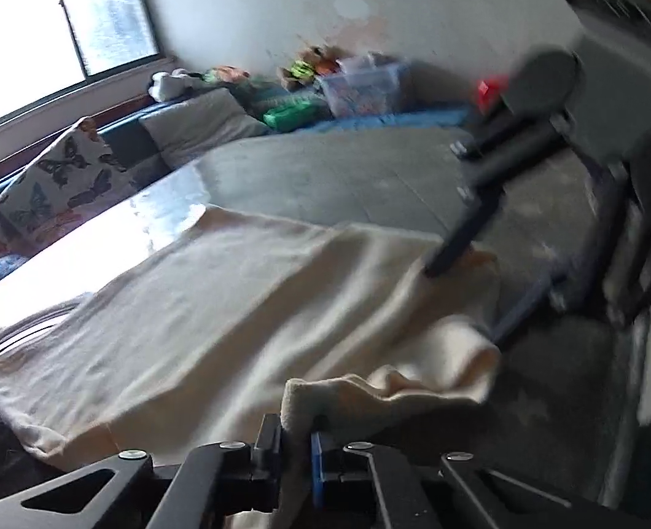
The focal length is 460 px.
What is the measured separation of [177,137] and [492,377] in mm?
2210

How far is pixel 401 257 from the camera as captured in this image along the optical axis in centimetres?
26.4

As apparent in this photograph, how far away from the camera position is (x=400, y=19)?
1.94m

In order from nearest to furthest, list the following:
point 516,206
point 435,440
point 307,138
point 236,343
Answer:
point 435,440 < point 236,343 < point 516,206 < point 307,138

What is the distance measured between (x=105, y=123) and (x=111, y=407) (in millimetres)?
2403

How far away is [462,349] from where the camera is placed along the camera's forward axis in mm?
193

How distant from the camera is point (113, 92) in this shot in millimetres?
2564

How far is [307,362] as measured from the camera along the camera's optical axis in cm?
20.7

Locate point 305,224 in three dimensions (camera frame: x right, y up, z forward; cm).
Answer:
(-1.6, 3.2, 36.2)

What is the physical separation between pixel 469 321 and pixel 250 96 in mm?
2538

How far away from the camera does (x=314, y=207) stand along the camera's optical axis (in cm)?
41.7

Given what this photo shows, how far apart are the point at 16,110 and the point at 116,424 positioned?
2822mm

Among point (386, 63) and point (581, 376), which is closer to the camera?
point (581, 376)

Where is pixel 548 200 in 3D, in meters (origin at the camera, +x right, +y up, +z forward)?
(0.180, 0.055, 0.336)

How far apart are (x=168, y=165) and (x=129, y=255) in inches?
73.21

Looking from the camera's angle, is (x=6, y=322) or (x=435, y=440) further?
(x=6, y=322)

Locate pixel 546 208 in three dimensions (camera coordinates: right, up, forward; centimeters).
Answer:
(17.2, 4.7, 32.5)

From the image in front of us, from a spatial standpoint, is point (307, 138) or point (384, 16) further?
point (384, 16)

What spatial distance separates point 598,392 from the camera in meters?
0.17

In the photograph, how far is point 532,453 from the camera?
15.2cm

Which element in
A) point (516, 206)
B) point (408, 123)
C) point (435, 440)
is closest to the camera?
point (435, 440)

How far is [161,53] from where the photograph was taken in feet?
9.45

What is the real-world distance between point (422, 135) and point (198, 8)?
8.642 feet
